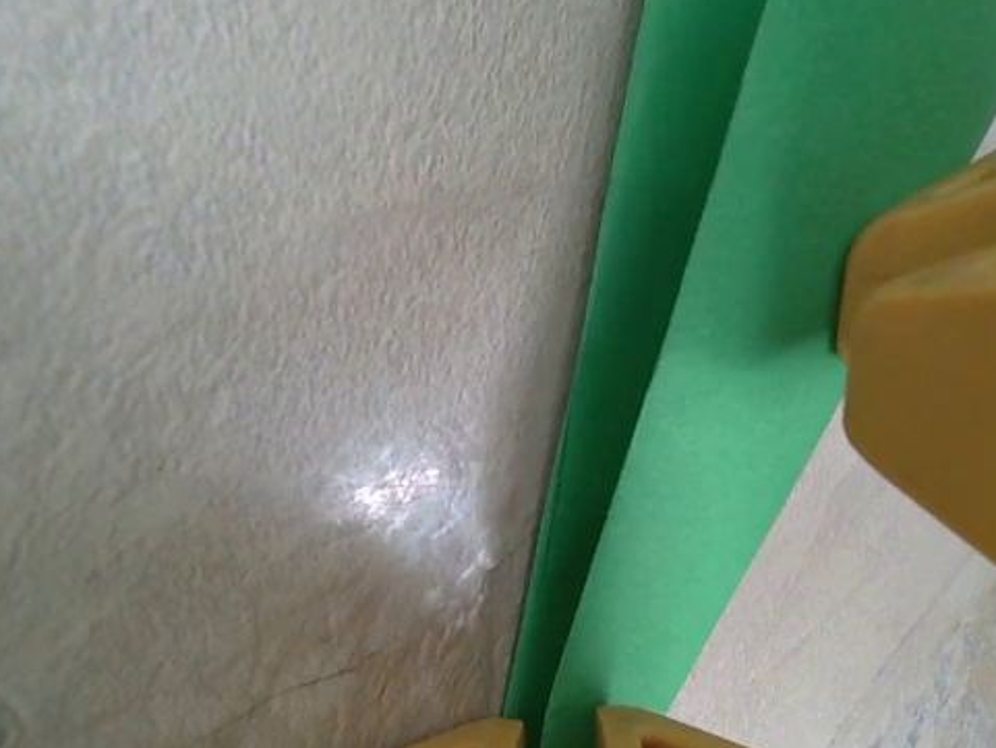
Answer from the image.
<question>Distance the end effector must still advance to come level with the green sheet seen at (804, 90), in metres?</question>
<answer>Approx. 0.015 m.</answer>
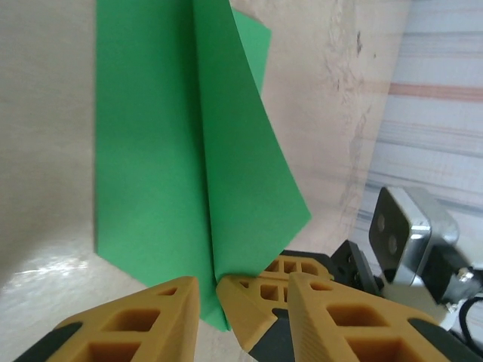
<question>Distance the end effector must still advance to come level with the green sheet seen at (198, 199), in metres?</question>
<answer>Approx. 0.061 m.</answer>
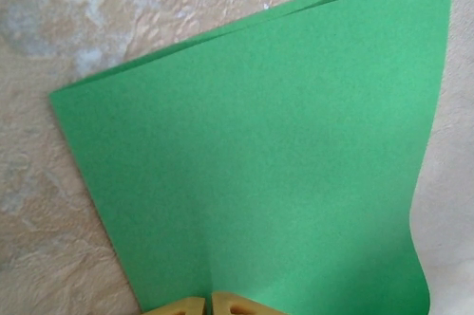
<question>Distance the end effector must still advance to come level with the green sheet seen at (248, 155), in metres?</question>
<answer>Approx. 0.007 m.</answer>
